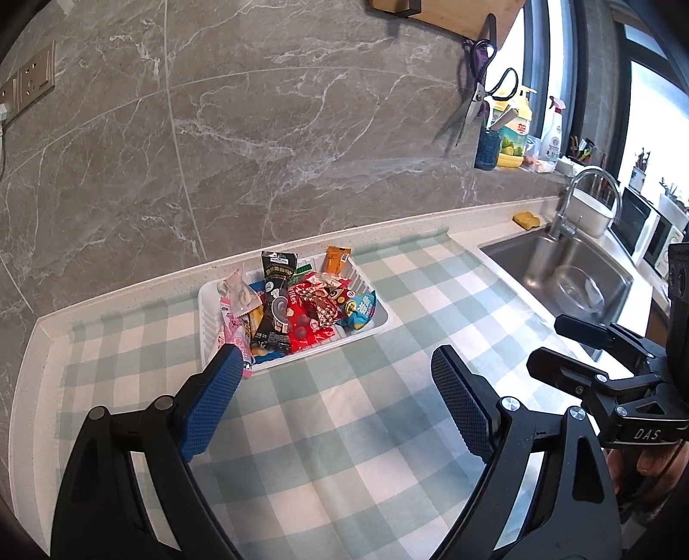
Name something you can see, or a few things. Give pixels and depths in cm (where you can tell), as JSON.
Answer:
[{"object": "red packet", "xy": [306, 323], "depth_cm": 39.1}, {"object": "yellow sponge", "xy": [526, 220], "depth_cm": 83.5}, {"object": "white tray", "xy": [206, 328], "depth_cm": 42.0}, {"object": "steel sink", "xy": [560, 276], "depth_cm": 91.5}, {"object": "faucet", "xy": [568, 201]}, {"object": "black packet", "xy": [275, 302], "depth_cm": 37.8}]

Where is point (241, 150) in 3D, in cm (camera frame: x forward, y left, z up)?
(36.9, 15.3, 20.1)

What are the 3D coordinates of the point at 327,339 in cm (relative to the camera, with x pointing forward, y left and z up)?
(40.4, 1.7, -9.6)

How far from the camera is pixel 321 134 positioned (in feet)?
1.328

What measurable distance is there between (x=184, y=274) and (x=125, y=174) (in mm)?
213

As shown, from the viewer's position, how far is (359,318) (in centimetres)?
39.6

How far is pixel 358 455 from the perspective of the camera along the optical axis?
24.9 centimetres

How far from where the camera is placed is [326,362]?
36.6cm

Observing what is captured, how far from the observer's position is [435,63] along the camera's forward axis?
386 millimetres

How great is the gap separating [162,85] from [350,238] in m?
0.458

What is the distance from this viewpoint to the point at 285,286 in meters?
0.401

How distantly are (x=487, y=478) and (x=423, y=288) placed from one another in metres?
0.462

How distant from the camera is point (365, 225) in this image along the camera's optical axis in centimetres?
53.7

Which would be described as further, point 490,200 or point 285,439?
point 490,200

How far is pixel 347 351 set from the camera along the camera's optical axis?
0.381m

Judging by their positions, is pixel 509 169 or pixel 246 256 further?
pixel 509 169

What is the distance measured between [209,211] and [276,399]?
1.021 feet

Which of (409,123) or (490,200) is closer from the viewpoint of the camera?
(409,123)
